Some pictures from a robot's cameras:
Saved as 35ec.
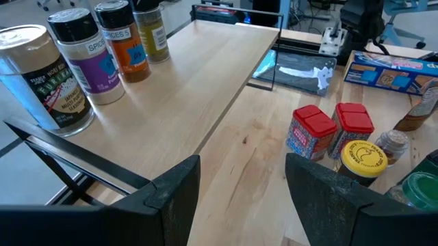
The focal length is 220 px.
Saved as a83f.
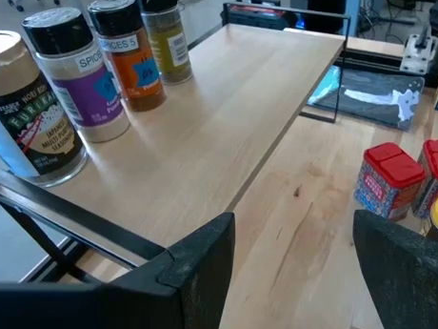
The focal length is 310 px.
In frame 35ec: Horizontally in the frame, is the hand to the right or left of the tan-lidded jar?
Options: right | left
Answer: right
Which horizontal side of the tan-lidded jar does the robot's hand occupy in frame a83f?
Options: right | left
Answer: right
